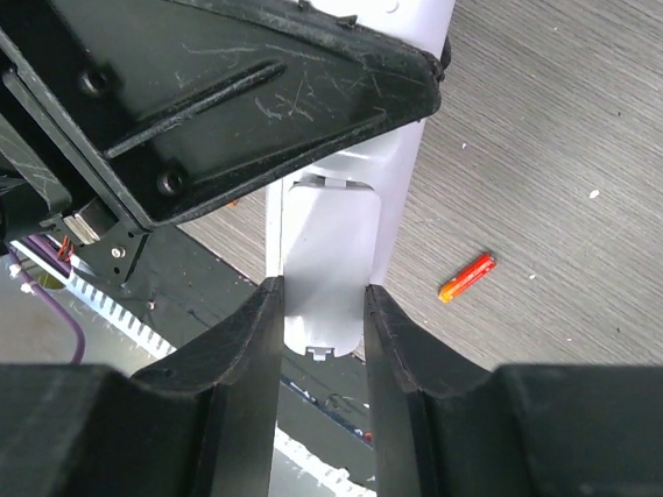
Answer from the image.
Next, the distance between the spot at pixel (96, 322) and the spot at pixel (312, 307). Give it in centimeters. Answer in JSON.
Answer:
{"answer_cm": 35.6}
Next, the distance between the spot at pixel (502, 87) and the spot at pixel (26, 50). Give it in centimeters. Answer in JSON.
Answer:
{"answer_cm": 23.7}
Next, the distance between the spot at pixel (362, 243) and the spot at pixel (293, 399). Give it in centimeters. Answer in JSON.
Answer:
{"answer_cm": 27.7}
